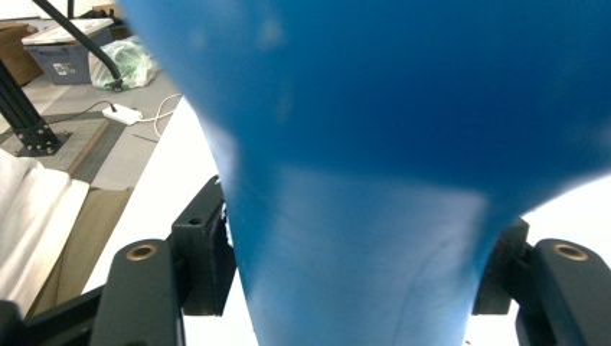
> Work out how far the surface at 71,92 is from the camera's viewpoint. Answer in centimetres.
187.3
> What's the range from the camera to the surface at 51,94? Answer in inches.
73.3
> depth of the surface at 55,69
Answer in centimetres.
190.5
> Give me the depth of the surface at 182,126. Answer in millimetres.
287
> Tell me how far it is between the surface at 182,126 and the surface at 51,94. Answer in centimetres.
215.4
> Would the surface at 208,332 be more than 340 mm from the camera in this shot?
No.
